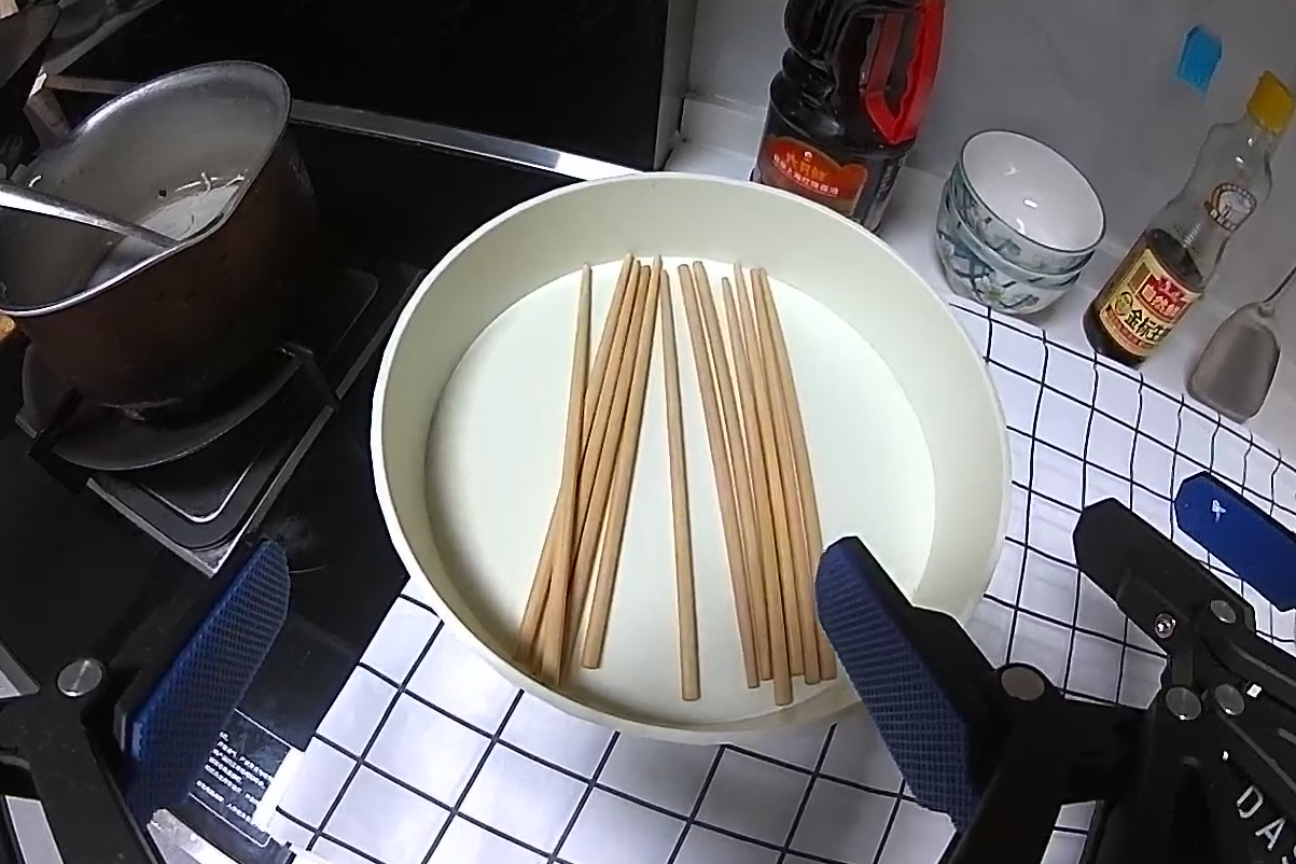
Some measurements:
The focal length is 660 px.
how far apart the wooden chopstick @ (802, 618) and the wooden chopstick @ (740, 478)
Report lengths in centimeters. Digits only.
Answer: 7.5
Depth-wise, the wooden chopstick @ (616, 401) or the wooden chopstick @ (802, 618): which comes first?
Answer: wooden chopstick @ (802, 618)
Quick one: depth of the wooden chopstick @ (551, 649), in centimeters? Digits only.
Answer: 25.7
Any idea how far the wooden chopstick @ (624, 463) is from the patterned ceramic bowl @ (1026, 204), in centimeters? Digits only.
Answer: 32.3
